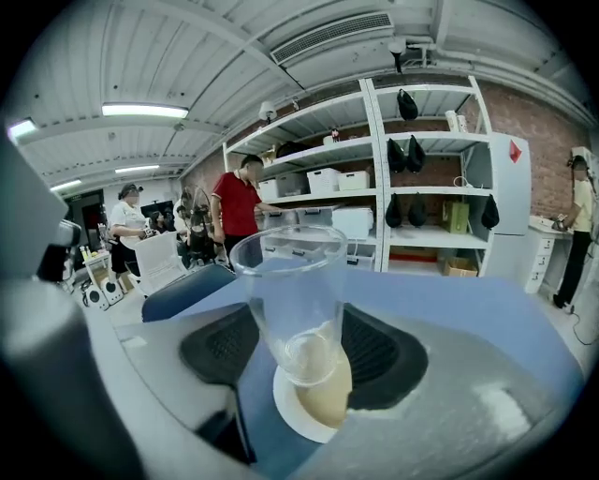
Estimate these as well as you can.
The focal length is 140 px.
Along the camera's viewing axis, pixel 222,217 is 1.24 m out.
Of pixel 314,121 and pixel 355,202, the lower depth value goes to pixel 314,121.
The range from the camera to pixel 358,142 is 0.97 m.
Of pixel 359,165 and pixel 358,255, the one farther from the camera is pixel 359,165.
From pixel 355,202 to pixel 359,165 it is 0.47 m.
Pixel 250,140 is at a depth of 1.52 m.
Straight-line distance, pixel 250,140 to pixel 358,255: 1.82 m.
